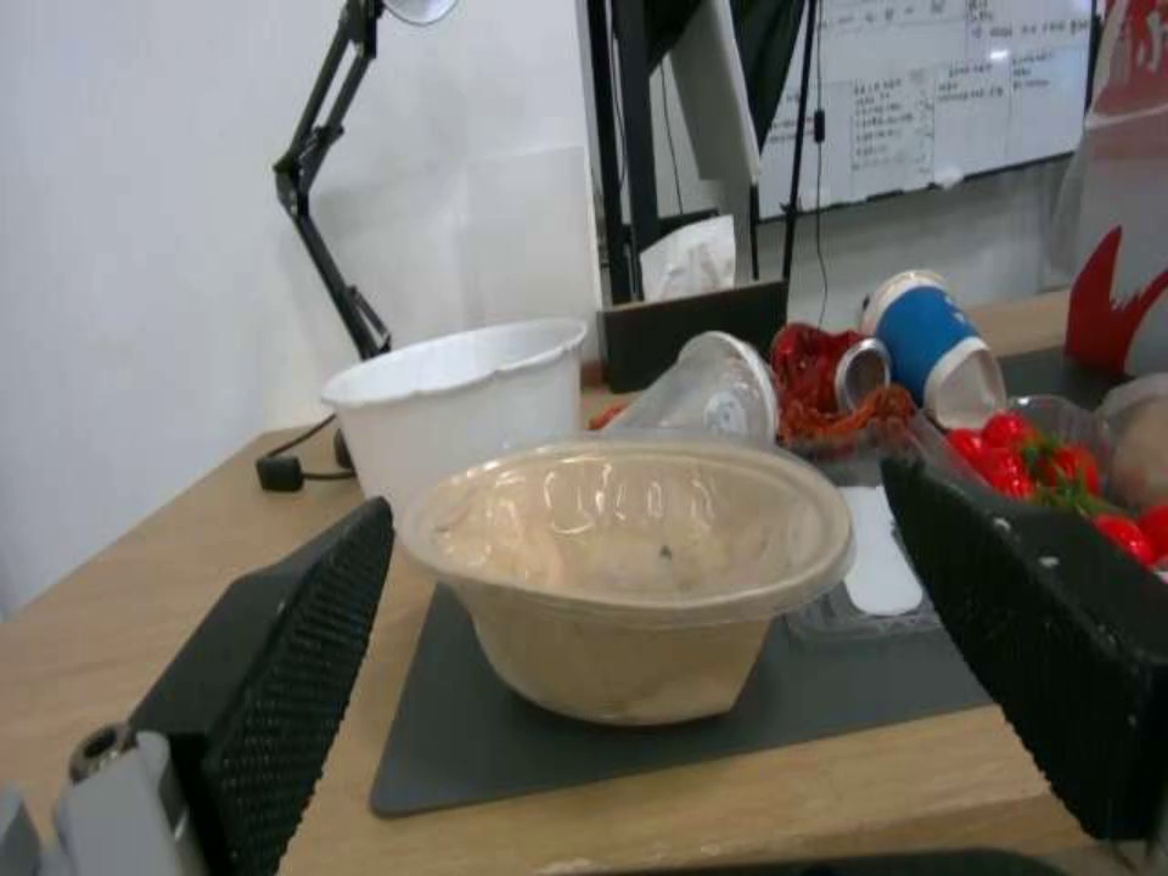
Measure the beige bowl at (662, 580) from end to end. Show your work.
Actual span ≈ 14.4 cm
Opposite edges: (442, 580), (838, 580)
Span in pixels = 838 - 442 = 396 px
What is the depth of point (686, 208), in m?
2.663
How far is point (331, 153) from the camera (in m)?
0.747
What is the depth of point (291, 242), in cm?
77.0
